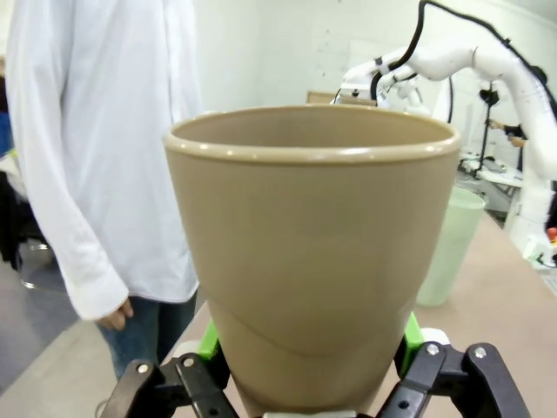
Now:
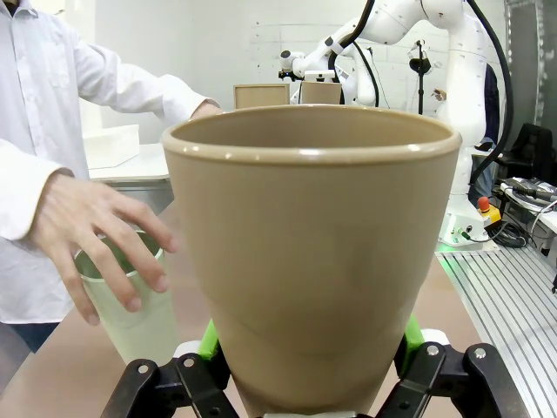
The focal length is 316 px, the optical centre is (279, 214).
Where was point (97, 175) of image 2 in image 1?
hidden
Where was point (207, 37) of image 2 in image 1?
[276, 39]
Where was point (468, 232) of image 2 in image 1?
[541, 258]
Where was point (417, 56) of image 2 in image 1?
[487, 87]
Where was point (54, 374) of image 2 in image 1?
hidden
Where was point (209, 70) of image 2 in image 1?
[274, 72]
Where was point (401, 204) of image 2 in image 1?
on the gripper
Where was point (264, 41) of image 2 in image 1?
[332, 51]
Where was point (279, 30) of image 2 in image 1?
[348, 42]
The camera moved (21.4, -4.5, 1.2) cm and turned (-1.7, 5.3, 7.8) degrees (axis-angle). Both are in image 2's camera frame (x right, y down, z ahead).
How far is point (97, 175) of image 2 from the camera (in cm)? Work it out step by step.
In image 1: hidden, so can't triangulate
Depth by eye ≈ 113.8 cm
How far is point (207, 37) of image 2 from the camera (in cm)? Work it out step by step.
In image 1: (276, 39)
Lens distortion: too large to triangulate
Depth by eye ≈ 320.4 cm
